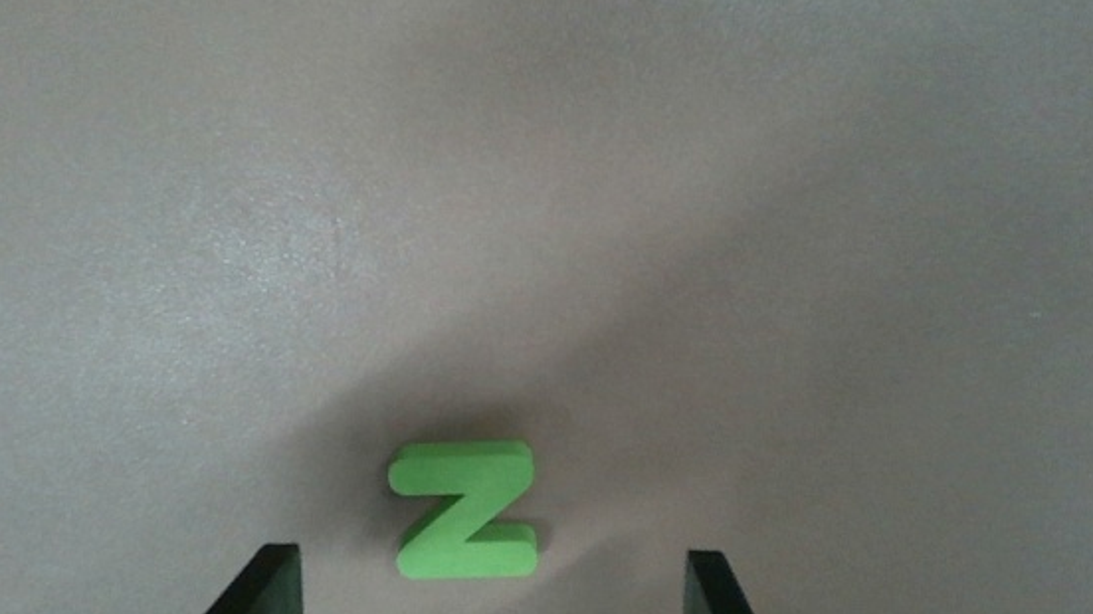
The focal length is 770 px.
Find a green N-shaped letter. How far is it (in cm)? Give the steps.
Pixel: (466, 508)
Edges: (460, 443), (464, 577)
Apparent size = sqrt((464 - 460)^2 + (577 - 443)^2) = 134 px
True size: about 3.1 cm
Distance from the camera = focal length * true size / apparent size = 770 * 3.1 / 134 = 17.8 cm
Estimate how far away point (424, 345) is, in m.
0.169
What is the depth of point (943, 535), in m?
0.181
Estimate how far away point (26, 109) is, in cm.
15.7
